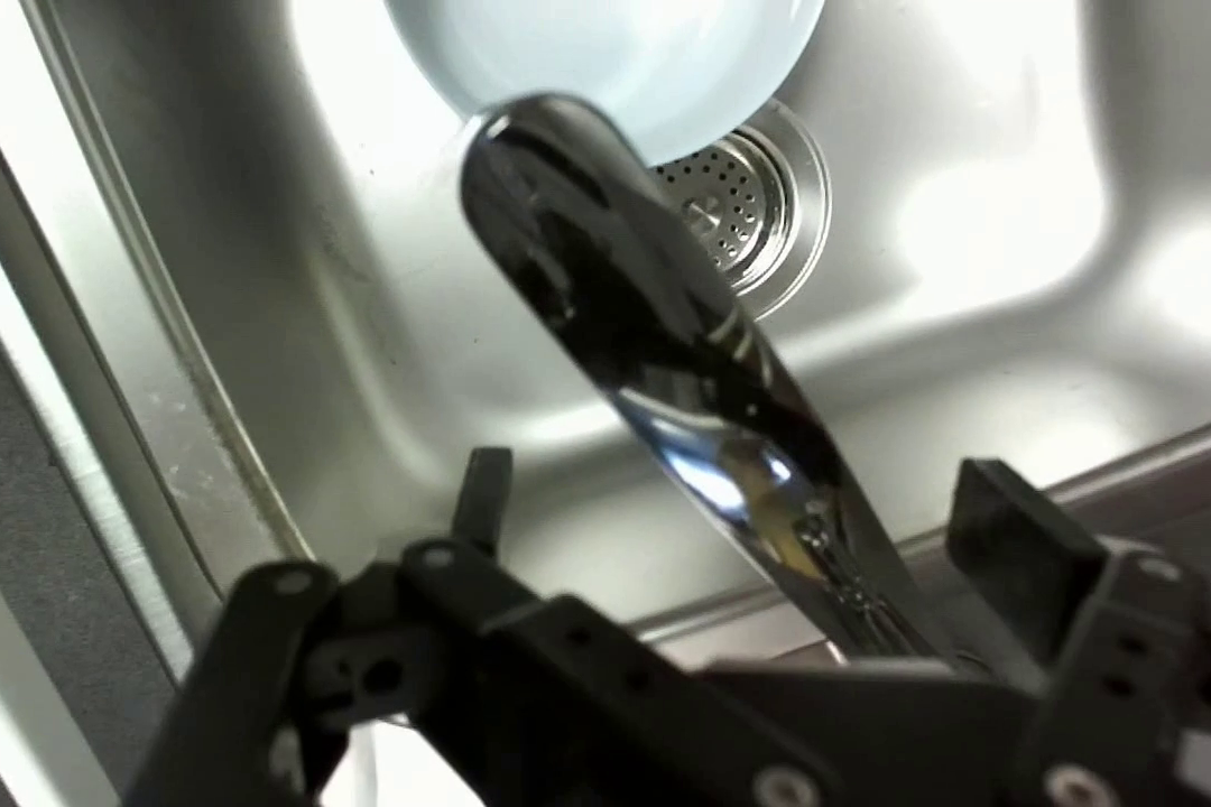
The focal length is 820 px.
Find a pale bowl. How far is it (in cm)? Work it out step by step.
Pixel: (612, 57)
Edges: (430, 82), (780, 82)
Size in the image = 780 - 430 = 350 px
Real size ~ 15.5 cm
Depth = focal length * real size / size in the image = 820 * 15.5 / 350 = 36.3 cm
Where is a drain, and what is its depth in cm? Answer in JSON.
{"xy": [728, 209], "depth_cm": 41.9}
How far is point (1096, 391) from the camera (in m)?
0.402
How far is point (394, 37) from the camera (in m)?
0.378
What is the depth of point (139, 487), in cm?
26.1
